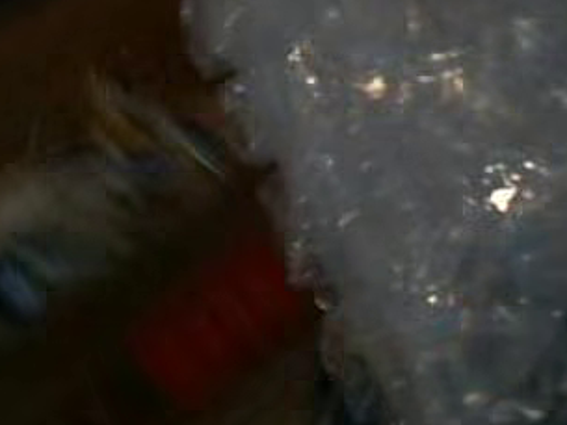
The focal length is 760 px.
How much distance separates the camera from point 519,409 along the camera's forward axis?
69 mm

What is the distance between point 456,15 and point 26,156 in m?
0.626

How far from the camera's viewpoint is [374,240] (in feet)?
0.252

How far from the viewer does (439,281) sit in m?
0.074

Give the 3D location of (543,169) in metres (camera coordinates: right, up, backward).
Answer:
(0.026, 0.004, -0.073)

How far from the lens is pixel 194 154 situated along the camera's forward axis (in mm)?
543

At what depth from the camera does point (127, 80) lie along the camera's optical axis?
2.217ft

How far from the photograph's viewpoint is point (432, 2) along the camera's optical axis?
0.078 meters

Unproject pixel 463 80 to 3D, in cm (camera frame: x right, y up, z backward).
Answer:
(1.9, 1.4, -7.6)

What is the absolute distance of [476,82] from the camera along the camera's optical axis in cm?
7.5

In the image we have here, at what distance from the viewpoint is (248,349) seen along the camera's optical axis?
0.501 m

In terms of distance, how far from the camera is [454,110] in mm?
76

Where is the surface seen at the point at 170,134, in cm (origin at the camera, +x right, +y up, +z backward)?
(-8.1, 5.7, -56.4)
